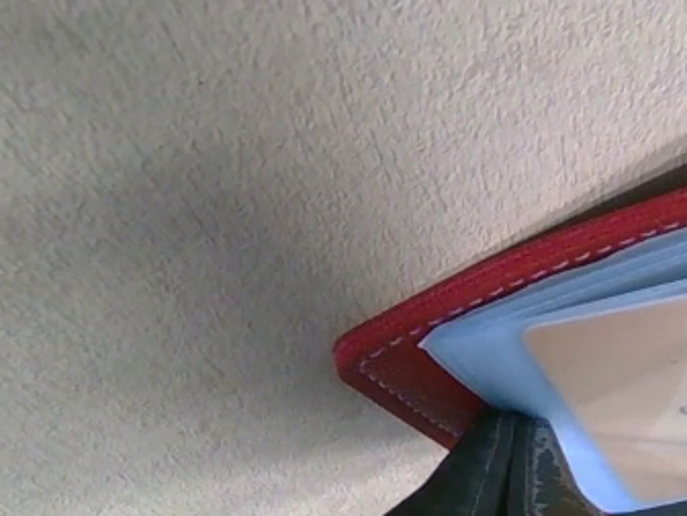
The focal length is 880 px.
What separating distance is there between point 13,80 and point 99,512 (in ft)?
0.262

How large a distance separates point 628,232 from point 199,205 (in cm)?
5.1

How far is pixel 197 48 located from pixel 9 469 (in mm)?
68

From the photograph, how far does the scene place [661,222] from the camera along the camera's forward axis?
10.5 cm

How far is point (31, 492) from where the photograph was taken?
12.8 cm

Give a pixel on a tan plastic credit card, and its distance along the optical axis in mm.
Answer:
(683, 390), 131 mm

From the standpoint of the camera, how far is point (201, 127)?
0.085 metres

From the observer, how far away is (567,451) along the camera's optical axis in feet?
0.489

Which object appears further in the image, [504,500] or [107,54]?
[504,500]

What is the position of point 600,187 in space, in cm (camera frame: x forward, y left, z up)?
(10.6, -3.2, 0.9)

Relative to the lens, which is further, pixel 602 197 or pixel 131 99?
pixel 602 197

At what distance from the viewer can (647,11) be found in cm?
8.5

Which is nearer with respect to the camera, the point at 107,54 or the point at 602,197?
the point at 107,54

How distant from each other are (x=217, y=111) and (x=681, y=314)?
0.221 ft

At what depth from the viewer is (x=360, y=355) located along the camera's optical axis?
118 mm

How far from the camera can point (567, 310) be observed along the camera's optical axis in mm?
116

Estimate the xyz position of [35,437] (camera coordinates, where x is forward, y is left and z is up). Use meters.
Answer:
(0.118, 0.036, -0.022)

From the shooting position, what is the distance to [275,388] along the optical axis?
12.3 cm
